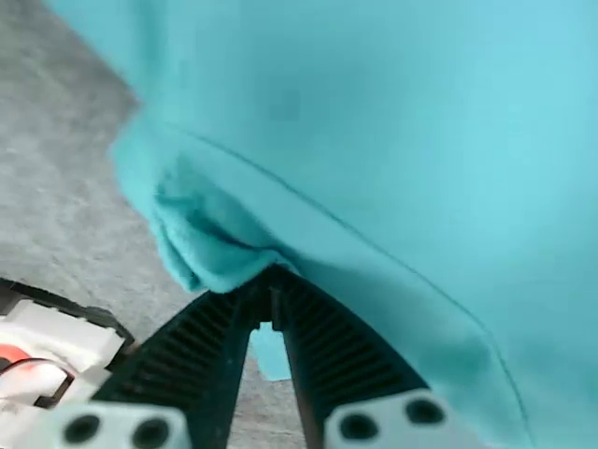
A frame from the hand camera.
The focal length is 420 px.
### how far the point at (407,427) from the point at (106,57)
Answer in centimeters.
Looks like 10.2cm.

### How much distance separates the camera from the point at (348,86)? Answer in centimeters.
It's about 8.8cm away.

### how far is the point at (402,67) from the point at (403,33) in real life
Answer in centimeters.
Approximately 0.7cm.

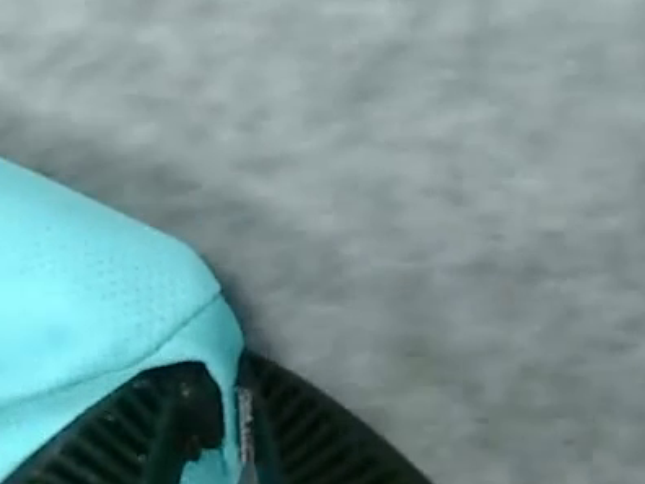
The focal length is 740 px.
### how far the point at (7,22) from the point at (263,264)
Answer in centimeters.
Looks like 5.7cm.

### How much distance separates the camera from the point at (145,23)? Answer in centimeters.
It's about 11.8cm away.

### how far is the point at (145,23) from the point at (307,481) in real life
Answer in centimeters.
Approximately 7.5cm.

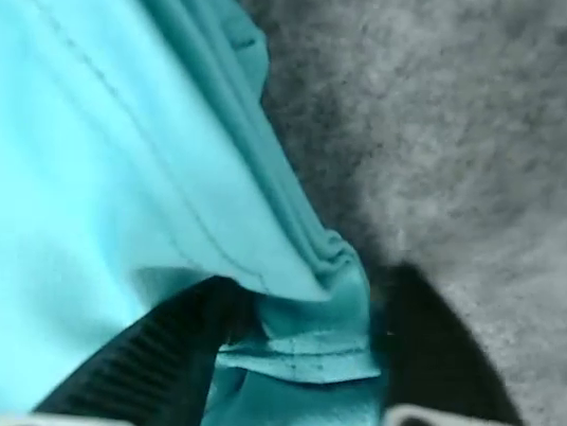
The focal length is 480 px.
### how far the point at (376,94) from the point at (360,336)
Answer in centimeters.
Looks like 5.6cm.

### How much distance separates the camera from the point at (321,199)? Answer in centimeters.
It's about 9.9cm away.

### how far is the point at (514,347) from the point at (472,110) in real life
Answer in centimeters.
Approximately 7.0cm.

